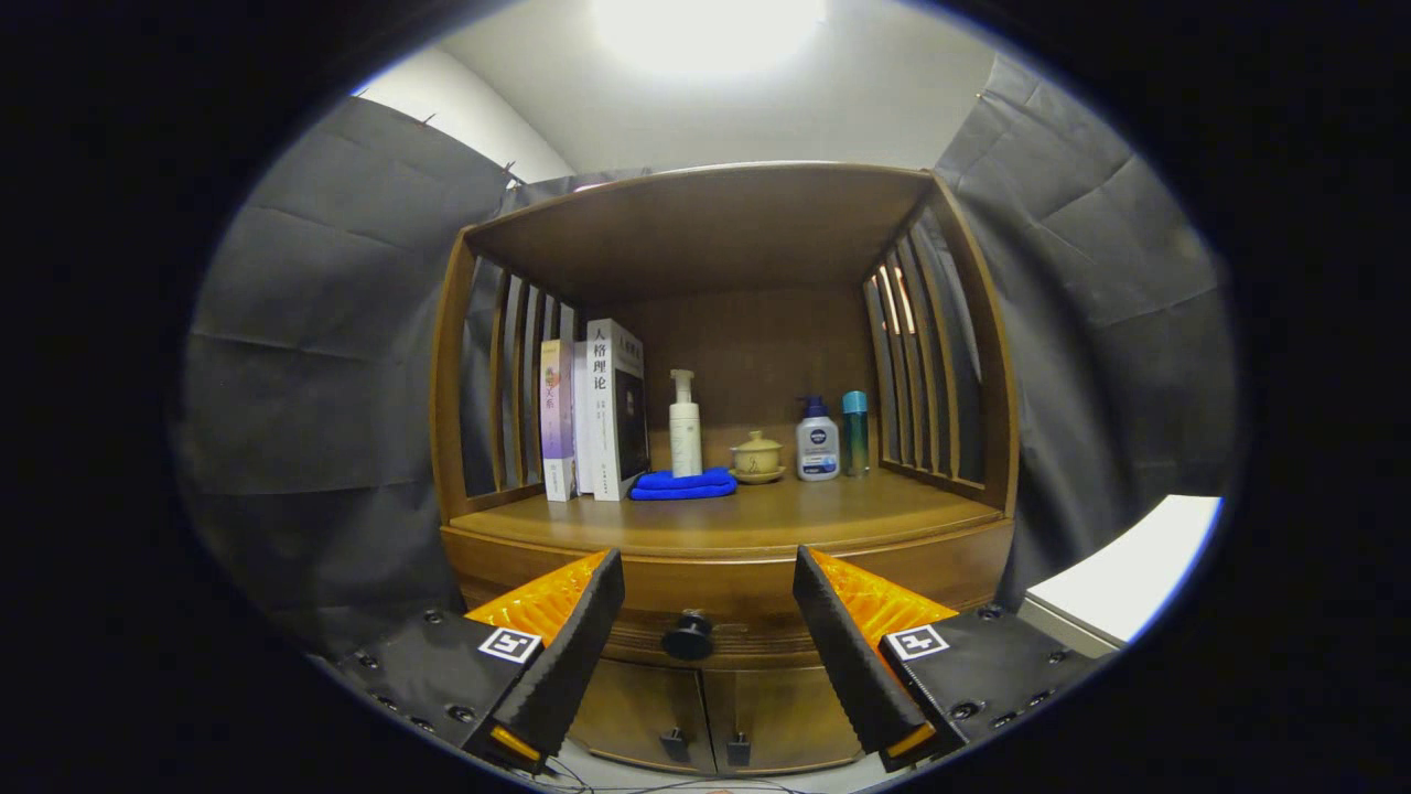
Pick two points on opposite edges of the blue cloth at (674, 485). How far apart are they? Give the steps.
True size ≈ 13.1 cm
Edge pixels: (633, 488), (736, 481)
Apparent size = √((736 − 633)² + (488 − 481)²) = 103 px
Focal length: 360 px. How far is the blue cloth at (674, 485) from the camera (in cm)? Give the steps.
Depth = focal length × true size / apparent size = 360 × 13.1 / 103 = 45.8 cm
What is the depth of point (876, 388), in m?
0.562
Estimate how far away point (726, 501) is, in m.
0.416
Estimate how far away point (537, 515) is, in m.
0.353
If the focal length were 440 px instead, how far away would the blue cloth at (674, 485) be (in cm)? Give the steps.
Depth = focal length × true size / apparent size = 440 × 13.1 / 103 = 56.0 cm
